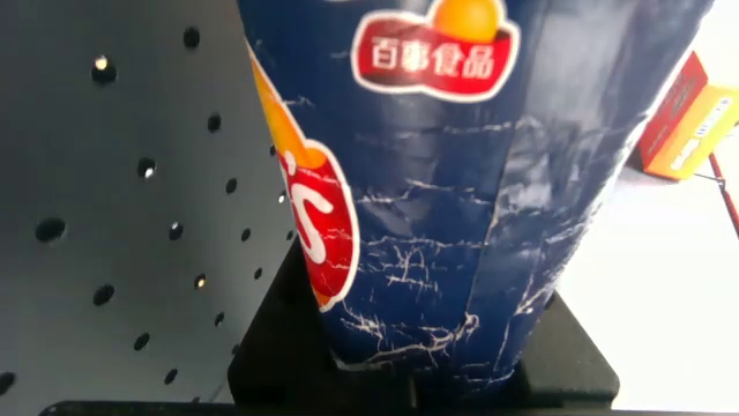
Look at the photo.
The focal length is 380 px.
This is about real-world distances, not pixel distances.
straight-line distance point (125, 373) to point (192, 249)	0.042 m
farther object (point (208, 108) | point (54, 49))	point (208, 108)
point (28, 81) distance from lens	0.072 m
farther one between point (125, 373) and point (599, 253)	point (599, 253)
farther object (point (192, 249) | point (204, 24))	point (192, 249)
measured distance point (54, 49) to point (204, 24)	0.039 m
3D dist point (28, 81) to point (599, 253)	0.381 m
